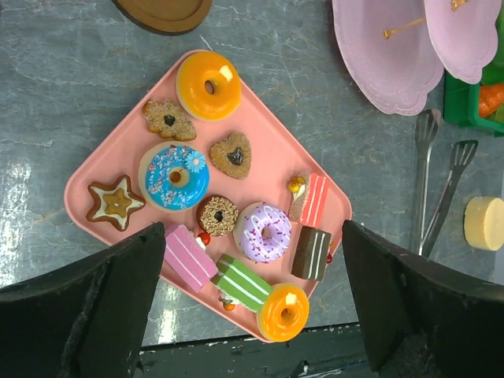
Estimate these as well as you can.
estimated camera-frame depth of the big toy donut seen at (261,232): 14.1 in
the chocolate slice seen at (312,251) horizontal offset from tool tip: Right 2.8 in
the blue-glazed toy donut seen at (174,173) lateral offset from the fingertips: Left 3.1 in
